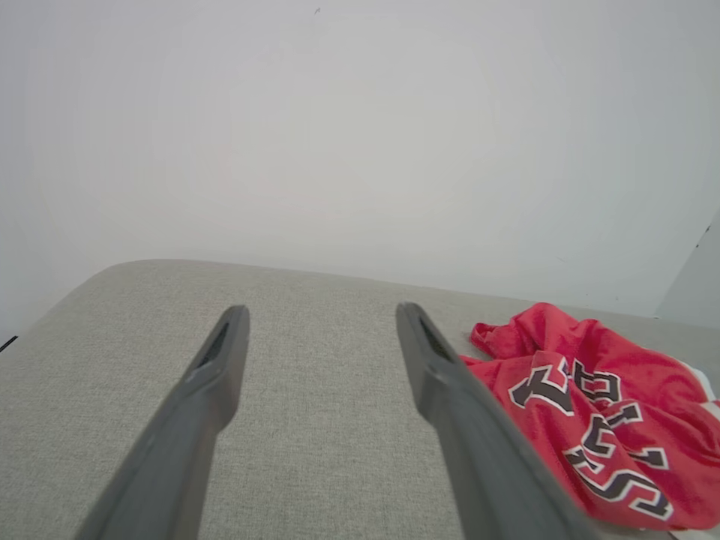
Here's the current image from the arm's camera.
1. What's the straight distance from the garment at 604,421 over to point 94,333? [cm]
43.9 cm
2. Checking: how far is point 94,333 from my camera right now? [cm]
34.5 cm
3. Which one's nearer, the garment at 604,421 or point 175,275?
the garment at 604,421
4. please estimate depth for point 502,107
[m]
0.590 m
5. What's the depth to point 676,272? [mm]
786 mm
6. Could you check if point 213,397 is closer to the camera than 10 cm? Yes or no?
yes
